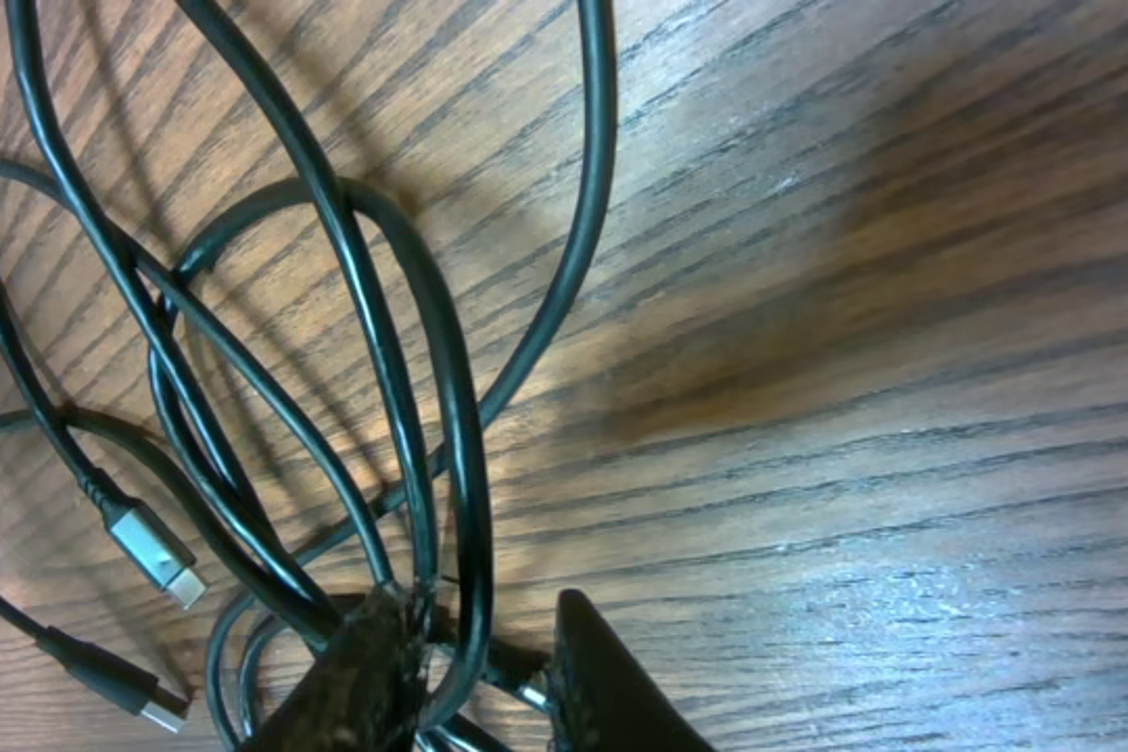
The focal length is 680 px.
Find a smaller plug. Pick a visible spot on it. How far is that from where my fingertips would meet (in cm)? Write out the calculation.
Where the fingertips would meet: at (492, 621), depth ≈ 9.5 cm
Smaller plug: at (111, 677), depth ≈ 20.4 cm
Forward = object depth - fingertip depth = 20.4 - 9.5 = 10.9 cm
Right of the fingertips ≈ -11.6 cm
Down from the fingertips ≈ 5.8 cm
Straight-line distance = sqrt(forward^2 + right^2 + down^2) = sqrt(10.9^2 + (-11.6)^2 + 5.8^2) = 16.9 cm
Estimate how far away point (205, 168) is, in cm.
13.0
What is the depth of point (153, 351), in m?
0.140
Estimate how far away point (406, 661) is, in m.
0.074
